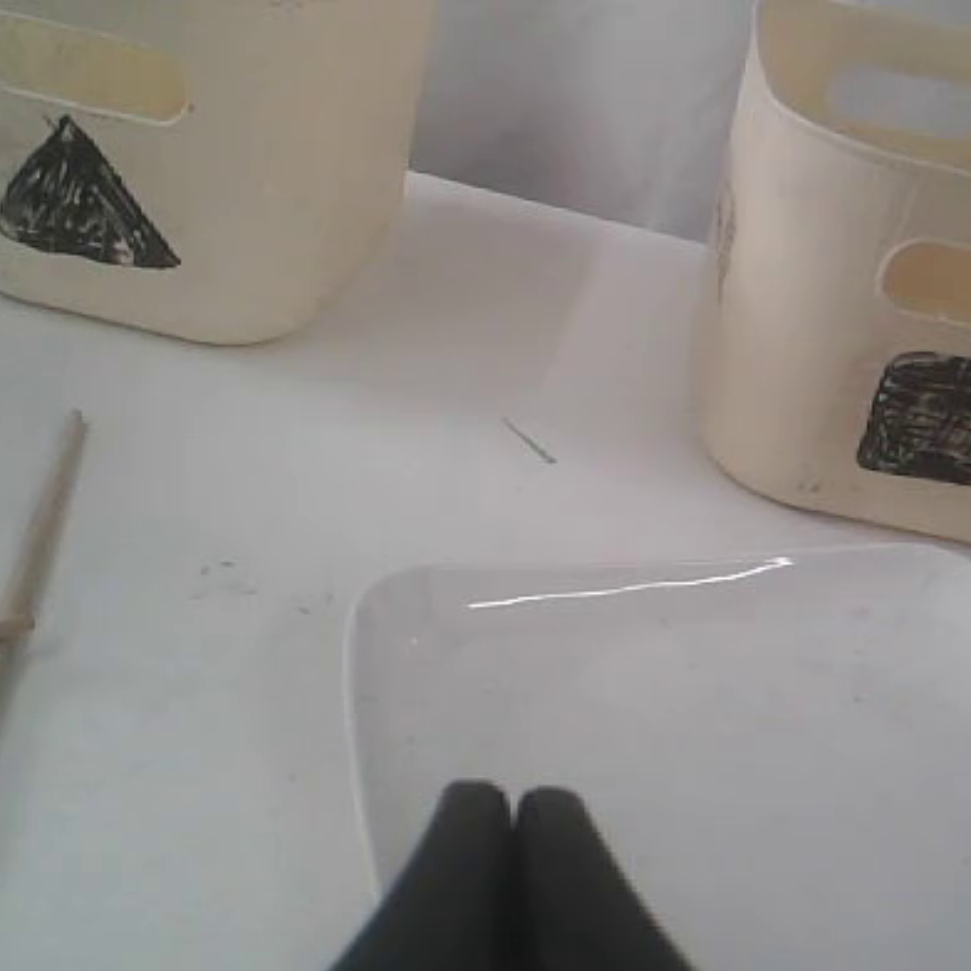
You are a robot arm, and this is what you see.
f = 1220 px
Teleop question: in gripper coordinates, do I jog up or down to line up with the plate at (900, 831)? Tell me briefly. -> It's down in the gripper's frame.
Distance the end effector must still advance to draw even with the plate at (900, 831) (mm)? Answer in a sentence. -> The forward offset of the plate at (900, 831) from the gripper's fingertips along the gripper's axis is 199 mm.
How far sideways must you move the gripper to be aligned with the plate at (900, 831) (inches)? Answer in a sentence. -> Taken left-right from the claw, the plate at (900, 831) is located 4.5 in right.
